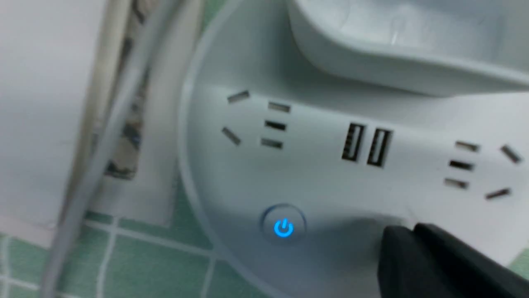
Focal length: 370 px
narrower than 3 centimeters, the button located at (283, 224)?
yes

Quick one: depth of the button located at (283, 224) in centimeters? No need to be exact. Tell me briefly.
13 centimeters from the camera.

